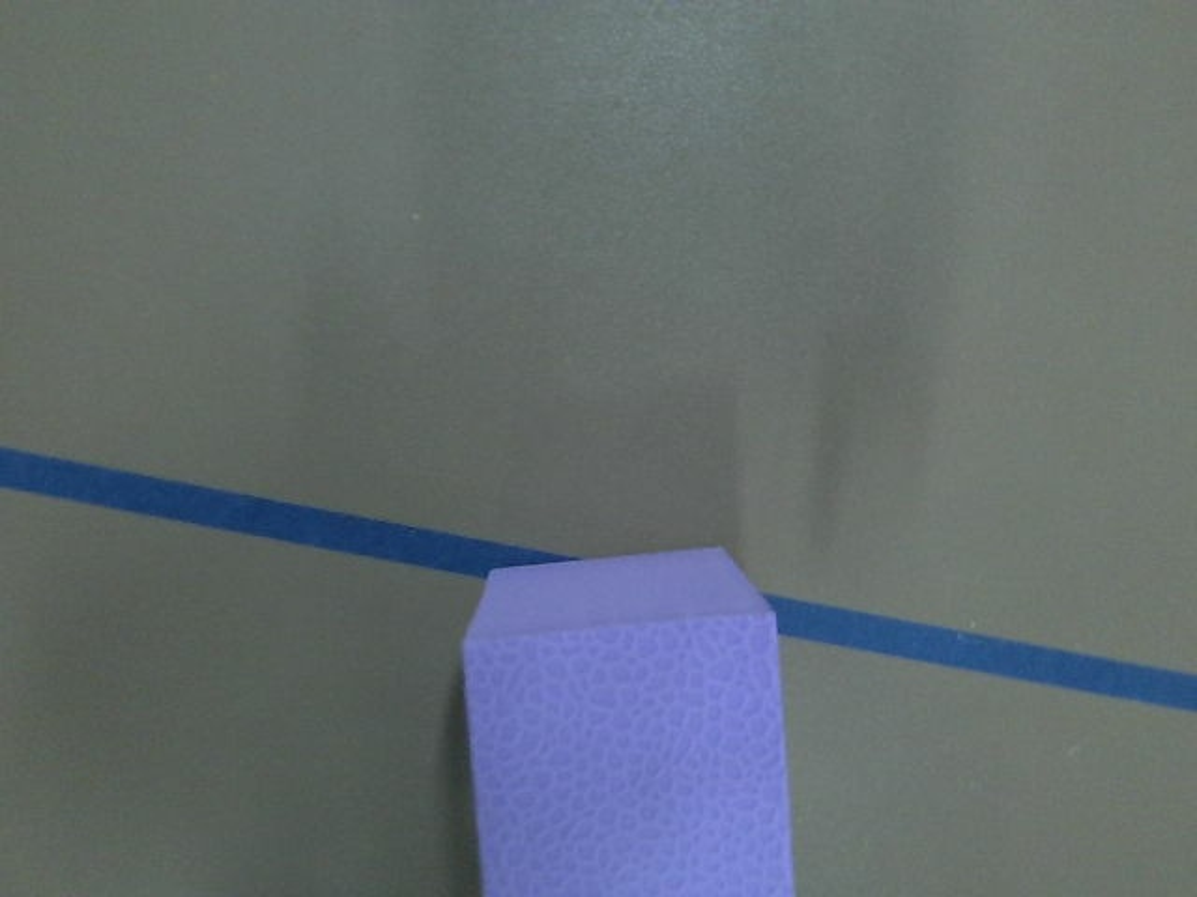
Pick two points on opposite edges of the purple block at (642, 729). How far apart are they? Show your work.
Actual size ≈ 5.7 cm
Opposite edges: (472, 742), (780, 720)
Size in pixels = √((780 − 472)² + (742 − 720)²) = 309 px
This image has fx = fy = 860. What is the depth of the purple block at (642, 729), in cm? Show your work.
Depth = focal length × actual size / size in pixels = 860 × 5.7 / 309 = 15.9 cm
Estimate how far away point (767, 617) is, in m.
0.160
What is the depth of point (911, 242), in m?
0.227
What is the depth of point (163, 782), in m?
0.227
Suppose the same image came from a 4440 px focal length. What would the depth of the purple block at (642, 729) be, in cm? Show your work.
Depth = focal length × actual size / size in pixels = 4440 × 5.7 / 309 = 81.9 cm
